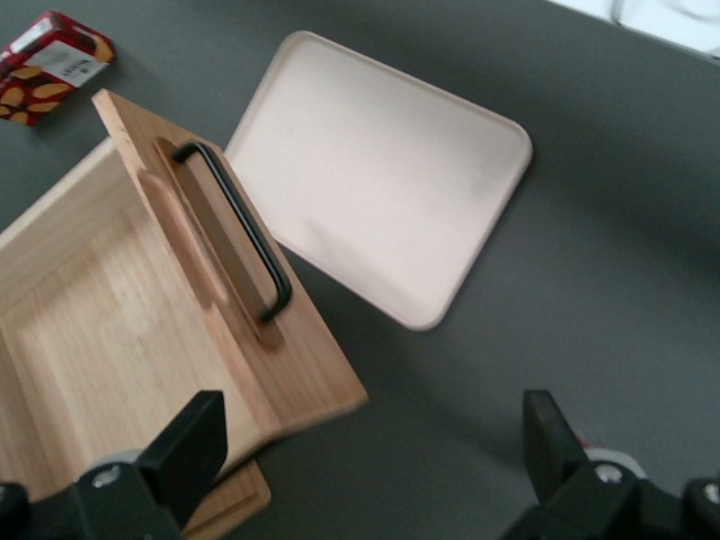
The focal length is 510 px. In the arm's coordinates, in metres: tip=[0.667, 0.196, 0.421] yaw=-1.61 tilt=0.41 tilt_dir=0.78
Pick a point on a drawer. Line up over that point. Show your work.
Drawer: at (121, 317)
Going straight down, the gripper lands at: (514, 326)
Gap right in the picture ≈ -0.322 m
Gap up in the picture ≈ 0.019 m
Picture right, in the arm's axes = (cos(yaw), sin(yaw)) = (cos(-1.61), sin(-1.61)) = (-0.039, -0.999)
Picture up, in the arm's axes = (-sin(yaw), cos(yaw)) = (0.999, -0.039)
Move = gap right × picture right + gap up × picture up = -0.322 × (-0.039, -0.999) + 0.019 × (0.999, -0.039) = (0.032, 0.321) m
Target = tip + move = (0.667, 0.196) + (0.032, 0.321) = (0.699, 0.517) m
Length of the move = √(0.032² + 0.321²) = 0.323 m
Lined up already (within 0.02 m)? 0.323 ≥ 0.02, so no
